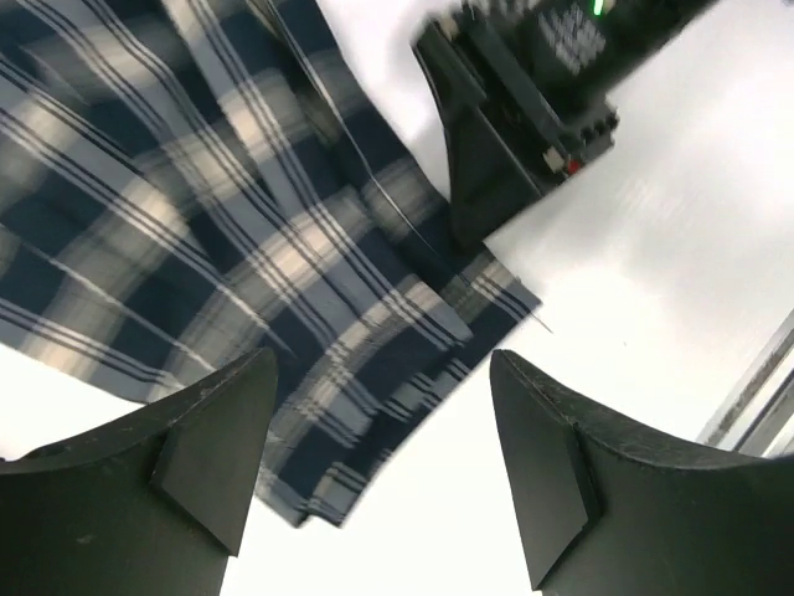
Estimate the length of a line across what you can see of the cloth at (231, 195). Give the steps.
Real size ≈ 26.6 cm
Endpoints: (71, 374), (346, 67)
Apparent size = √((346 - 71)² + (374 - 67)²) = 412 px
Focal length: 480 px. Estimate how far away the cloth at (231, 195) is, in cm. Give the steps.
Depth = focal length × real size / apparent size = 480 × 26.6 / 412 = 31.0 cm
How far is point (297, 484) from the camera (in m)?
0.29
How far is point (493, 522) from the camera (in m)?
0.34
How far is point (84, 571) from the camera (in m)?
0.06
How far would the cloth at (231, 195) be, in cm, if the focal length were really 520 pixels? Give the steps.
Depth = focal length × real size / apparent size = 520 × 26.6 / 412 = 33.6 cm
